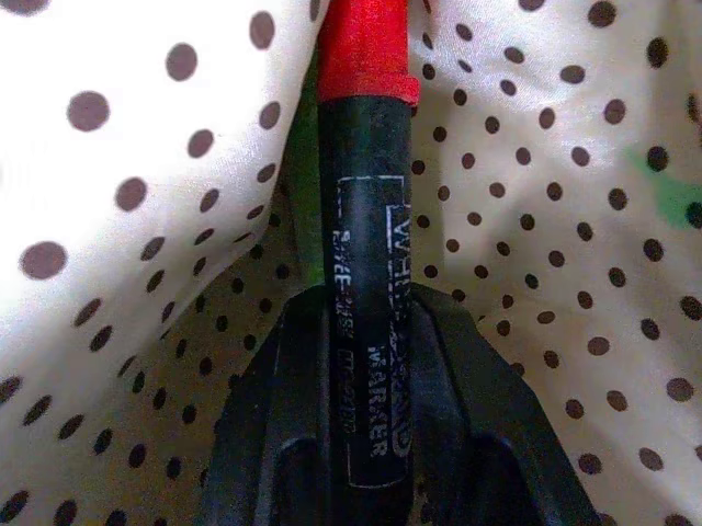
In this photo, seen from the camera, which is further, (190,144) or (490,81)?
(490,81)

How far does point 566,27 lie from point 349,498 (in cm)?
10.9

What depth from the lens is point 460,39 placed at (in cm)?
10.4

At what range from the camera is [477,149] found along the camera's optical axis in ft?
0.378

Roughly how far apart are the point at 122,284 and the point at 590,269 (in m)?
0.101

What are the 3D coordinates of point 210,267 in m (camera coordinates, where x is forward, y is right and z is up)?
(0.093, -0.029, -0.001)

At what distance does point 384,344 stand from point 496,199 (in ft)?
0.184

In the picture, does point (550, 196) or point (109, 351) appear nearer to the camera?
point (109, 351)

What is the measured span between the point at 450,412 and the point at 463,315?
2.1 centimetres

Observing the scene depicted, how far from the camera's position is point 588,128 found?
0.321ft

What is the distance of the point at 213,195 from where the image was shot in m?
0.074

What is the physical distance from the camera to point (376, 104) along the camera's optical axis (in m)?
0.080

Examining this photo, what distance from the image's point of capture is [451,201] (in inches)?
4.78

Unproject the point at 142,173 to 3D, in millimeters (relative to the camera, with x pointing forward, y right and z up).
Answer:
(61, -29, 13)

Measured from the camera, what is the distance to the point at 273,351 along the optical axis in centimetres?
7.3

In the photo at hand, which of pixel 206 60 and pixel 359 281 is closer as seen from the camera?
pixel 206 60

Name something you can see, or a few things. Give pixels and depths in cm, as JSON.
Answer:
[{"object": "red-capped whiteboard marker", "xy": [369, 274], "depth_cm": 8.4}]

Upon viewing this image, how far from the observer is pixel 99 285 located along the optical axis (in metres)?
0.064
